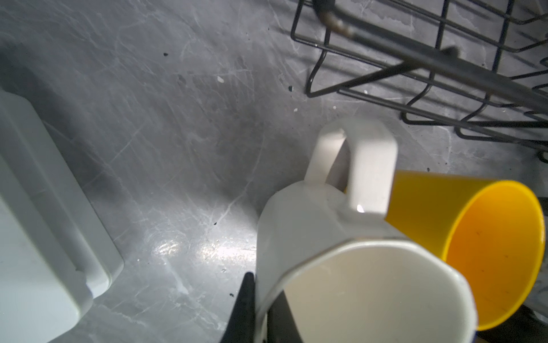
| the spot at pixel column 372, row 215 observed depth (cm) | 7.0 |
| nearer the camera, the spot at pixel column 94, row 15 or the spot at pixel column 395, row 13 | spot at pixel column 94, row 15 |
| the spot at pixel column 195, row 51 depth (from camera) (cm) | 15.2 |
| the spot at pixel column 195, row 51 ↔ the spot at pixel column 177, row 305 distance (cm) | 20.1 |
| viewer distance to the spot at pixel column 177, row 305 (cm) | 16.8 |
